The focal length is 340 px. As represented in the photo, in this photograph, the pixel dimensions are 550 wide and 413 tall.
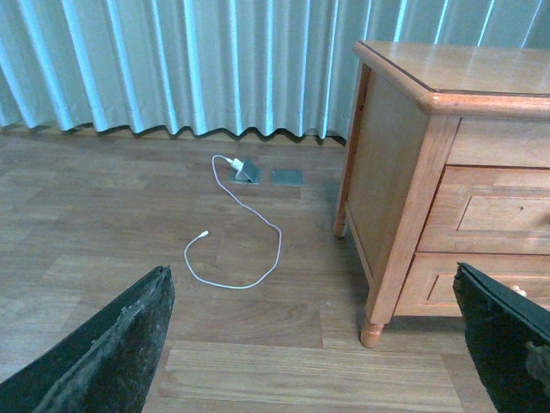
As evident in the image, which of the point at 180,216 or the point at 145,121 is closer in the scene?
the point at 180,216

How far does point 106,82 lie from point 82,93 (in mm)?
133

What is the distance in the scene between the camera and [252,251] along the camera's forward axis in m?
0.947

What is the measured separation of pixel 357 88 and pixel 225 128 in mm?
951

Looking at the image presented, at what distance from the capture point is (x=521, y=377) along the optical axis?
0.074 meters

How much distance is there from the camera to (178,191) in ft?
3.976

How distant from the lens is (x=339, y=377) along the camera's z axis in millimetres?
640

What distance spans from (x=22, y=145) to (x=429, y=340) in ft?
5.700

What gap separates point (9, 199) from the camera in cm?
114.5

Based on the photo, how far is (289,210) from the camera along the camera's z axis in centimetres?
112.4

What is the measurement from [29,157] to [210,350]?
1.251 meters

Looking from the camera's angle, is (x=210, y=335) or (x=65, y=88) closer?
(x=210, y=335)

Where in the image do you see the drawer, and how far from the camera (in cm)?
(503,216), 49.5 cm

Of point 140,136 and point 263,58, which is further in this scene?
point 140,136

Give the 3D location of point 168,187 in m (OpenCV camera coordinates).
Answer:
(-0.385, -0.088, 1.234)

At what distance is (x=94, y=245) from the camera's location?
3.138ft

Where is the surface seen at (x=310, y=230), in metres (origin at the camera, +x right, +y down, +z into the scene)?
(0.108, 0.056, 1.034)

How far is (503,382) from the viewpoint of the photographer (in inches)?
3.12
